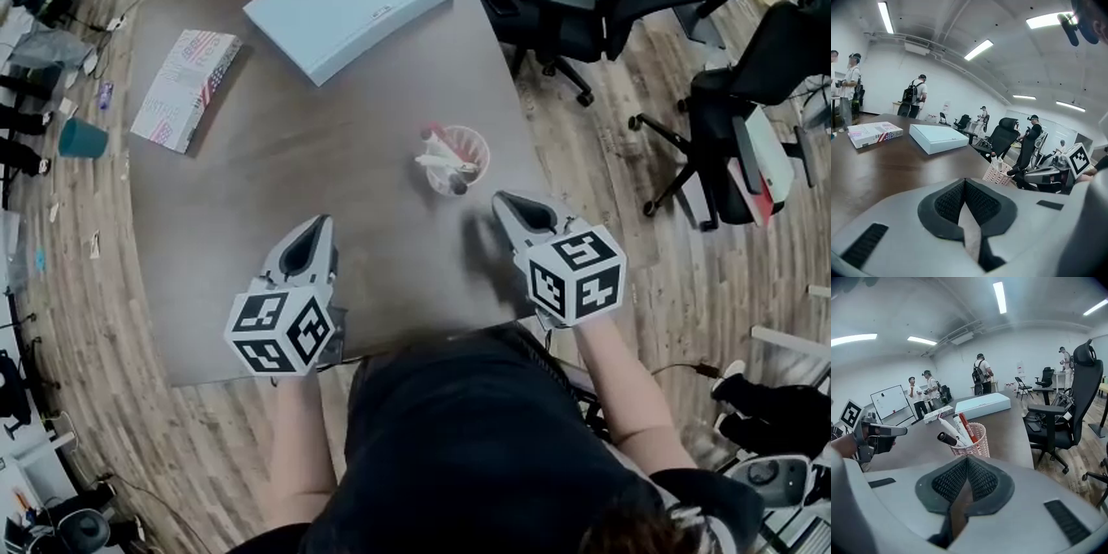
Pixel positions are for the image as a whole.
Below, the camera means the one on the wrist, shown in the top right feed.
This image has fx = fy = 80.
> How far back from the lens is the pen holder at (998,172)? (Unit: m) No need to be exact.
0.2
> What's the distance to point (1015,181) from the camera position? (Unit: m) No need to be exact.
1.0
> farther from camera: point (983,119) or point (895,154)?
point (983,119)
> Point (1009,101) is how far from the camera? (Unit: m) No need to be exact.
5.0
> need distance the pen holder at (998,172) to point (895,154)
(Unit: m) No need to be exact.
0.4
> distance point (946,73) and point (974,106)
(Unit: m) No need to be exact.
2.1
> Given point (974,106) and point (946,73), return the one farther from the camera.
point (974,106)
